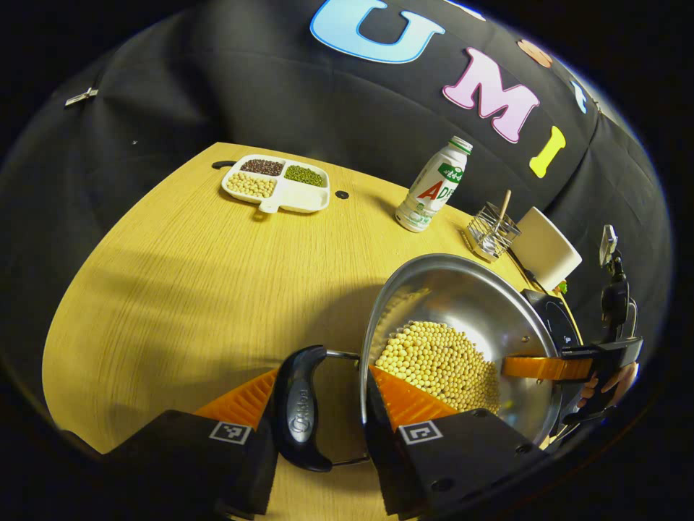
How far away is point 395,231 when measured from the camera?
370 mm

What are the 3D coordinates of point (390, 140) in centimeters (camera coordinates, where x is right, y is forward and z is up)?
(12.1, 52.6, 35.7)

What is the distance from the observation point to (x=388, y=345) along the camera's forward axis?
0.202 m

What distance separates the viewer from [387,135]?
1.690 ft

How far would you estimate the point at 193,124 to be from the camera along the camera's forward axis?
35.8 centimetres

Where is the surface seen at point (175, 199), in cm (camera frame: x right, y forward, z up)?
(-21.6, 22.6, 9.2)

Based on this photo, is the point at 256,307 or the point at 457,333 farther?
the point at 457,333

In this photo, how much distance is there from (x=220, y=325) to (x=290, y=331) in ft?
0.192

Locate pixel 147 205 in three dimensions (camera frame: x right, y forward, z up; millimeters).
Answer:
(-244, 199, 81)

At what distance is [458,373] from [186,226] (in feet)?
1.140

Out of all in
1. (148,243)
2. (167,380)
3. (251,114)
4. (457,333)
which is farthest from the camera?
(251,114)

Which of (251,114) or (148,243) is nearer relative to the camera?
(148,243)

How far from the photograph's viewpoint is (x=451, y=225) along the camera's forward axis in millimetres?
501

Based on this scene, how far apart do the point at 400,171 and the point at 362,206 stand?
1.004 feet

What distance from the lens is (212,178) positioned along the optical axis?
0.288m

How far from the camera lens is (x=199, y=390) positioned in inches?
4.37

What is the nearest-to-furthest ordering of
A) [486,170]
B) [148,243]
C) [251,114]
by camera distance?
[148,243] < [251,114] < [486,170]

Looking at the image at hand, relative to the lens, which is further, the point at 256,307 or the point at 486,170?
the point at 486,170

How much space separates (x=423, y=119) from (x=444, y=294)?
21.04 inches

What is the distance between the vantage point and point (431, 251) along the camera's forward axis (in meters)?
0.372

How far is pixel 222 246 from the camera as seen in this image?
21.1 cm

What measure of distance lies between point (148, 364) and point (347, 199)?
0.381m

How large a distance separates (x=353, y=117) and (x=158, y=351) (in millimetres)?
611
